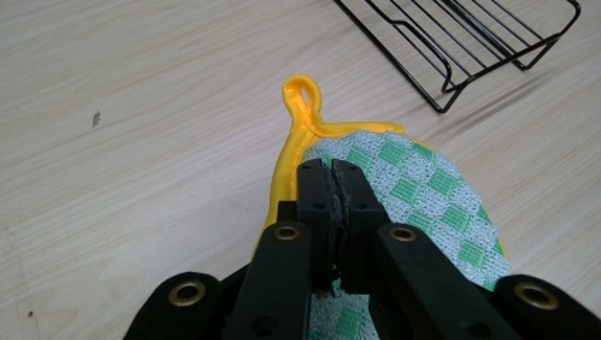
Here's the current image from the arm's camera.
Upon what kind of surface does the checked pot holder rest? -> The pot holder rests on a pale surface with a wood-grain pattern.
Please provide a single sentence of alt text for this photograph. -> A black gripper is positioned over a green and white checked pot holder with yellow trim, with a black wire rack nearby.
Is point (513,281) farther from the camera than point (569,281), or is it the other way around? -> point (569,281)
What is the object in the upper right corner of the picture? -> A black wire rack
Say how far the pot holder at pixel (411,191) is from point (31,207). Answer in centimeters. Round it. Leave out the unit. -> 27
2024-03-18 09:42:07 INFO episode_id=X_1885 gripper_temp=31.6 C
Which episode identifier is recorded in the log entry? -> The recorded episode identifier is X_1885.
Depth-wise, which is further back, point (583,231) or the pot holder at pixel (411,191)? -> point (583,231)
